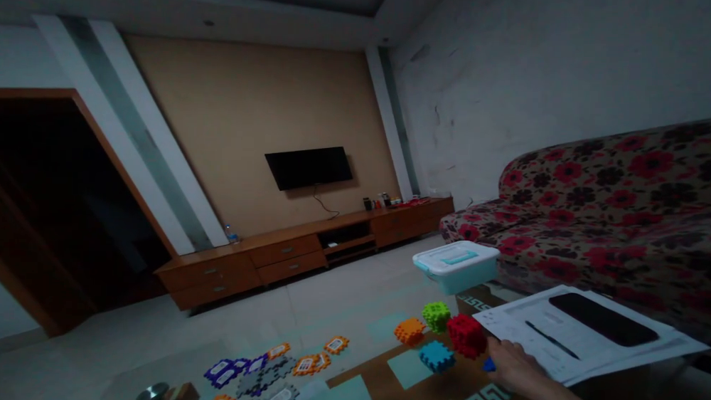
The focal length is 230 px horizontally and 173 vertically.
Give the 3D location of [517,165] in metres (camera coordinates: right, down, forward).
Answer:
(1.142, -0.323, 1.513)

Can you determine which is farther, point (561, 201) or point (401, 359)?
point (561, 201)

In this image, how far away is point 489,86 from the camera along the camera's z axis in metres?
1.688

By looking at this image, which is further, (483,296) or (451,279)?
(483,296)

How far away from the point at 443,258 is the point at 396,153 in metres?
2.258

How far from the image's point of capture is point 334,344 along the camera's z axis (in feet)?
1.738

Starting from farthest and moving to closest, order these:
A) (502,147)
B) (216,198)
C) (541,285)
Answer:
1. (216,198)
2. (502,147)
3. (541,285)

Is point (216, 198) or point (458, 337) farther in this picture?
point (216, 198)

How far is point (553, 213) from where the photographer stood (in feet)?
4.169

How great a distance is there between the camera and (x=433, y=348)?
0.407m

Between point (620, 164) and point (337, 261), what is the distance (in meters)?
2.079

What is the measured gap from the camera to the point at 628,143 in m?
1.020

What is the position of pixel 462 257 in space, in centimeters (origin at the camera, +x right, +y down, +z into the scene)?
(33.8, 24.0, 65.8)

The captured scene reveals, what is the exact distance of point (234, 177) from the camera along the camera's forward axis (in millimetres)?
2133

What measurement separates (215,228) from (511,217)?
2328 mm

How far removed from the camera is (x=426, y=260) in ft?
2.268

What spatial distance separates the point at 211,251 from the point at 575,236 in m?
2.616

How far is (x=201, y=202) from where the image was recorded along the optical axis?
2003 mm

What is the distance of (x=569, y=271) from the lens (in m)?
0.785

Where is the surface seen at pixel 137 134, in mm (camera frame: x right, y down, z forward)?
(-1463, -577, 1763)

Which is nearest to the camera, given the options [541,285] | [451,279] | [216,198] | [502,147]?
[451,279]

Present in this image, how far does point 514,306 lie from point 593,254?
55.2cm

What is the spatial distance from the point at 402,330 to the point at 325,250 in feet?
5.202
